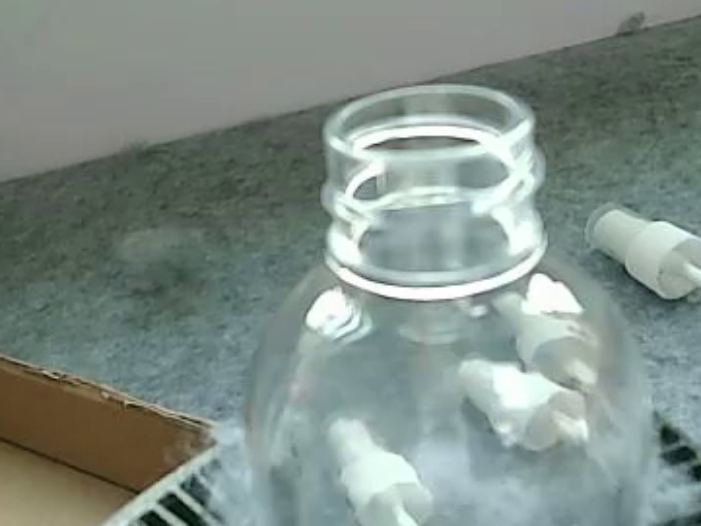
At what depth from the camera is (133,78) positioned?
1.437ft

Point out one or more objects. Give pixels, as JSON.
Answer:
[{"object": "bottle", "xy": [441, 214]}]

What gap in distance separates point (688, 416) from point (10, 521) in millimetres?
208

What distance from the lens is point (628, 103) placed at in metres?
0.410

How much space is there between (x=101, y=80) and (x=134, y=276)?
0.409ft

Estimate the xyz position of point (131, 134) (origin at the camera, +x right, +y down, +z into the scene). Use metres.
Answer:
(-0.114, -0.066, 0.454)

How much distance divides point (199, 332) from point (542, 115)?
194mm

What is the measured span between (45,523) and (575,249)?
0.689 feet

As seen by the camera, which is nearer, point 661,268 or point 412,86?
point 661,268

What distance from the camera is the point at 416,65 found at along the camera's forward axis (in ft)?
1.519

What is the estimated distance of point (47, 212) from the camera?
41.7 centimetres

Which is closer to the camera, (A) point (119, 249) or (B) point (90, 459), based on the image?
(B) point (90, 459)

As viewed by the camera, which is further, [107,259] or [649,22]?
[649,22]

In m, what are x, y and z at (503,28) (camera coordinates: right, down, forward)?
(0.078, -0.120, 0.459)

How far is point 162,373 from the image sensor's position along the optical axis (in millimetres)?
312

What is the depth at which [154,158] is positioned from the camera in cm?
44.4

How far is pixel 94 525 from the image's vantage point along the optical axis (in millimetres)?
257

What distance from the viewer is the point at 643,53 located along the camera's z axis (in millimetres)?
445
